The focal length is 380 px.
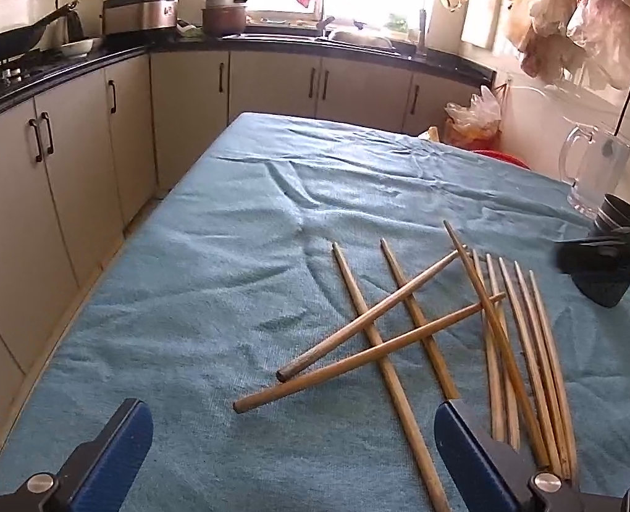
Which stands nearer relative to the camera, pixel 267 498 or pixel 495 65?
pixel 267 498

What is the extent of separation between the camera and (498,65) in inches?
50.87

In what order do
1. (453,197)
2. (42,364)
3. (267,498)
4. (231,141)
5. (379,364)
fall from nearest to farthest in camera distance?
(267,498) < (379,364) < (453,197) < (231,141) < (42,364)

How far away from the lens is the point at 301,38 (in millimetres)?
1502

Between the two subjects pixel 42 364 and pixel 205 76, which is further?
pixel 205 76

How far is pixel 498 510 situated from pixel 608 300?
0.38 meters

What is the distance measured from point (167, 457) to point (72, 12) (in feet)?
6.26

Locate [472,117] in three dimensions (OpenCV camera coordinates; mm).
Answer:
(576, -520, 1248)

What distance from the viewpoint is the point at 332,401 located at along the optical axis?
0.666 ft

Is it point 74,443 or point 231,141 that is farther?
point 231,141

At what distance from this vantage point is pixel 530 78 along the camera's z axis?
3.456 ft

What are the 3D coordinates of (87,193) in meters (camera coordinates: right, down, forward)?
(-0.767, -0.235, 1.118)

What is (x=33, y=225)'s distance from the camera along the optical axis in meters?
0.84

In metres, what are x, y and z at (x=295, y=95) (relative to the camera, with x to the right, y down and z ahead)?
(-0.073, -0.665, 1.470)

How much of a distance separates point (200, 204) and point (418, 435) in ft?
0.93

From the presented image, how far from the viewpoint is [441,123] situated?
4.871 feet

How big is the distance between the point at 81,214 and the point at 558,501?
135.3 centimetres

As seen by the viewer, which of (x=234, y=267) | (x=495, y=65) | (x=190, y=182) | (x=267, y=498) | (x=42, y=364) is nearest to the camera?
(x=267, y=498)

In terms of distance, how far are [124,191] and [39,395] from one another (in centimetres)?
142.1

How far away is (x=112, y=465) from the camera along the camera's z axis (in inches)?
2.89

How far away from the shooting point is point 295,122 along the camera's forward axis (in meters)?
0.61

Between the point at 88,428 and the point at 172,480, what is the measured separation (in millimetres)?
56

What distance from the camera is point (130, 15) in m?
1.22
